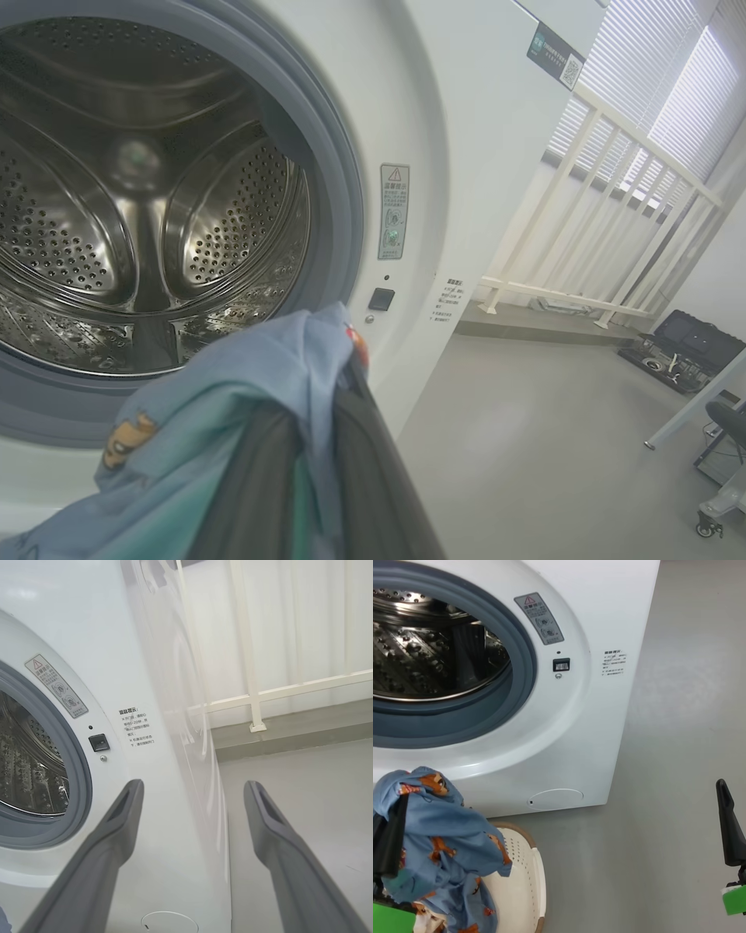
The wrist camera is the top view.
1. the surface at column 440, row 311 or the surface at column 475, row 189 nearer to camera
surface at column 475, row 189
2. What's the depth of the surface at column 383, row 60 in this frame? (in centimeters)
23.1
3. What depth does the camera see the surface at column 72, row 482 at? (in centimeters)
26.2
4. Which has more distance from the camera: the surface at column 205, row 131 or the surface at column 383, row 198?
surface at column 205, row 131
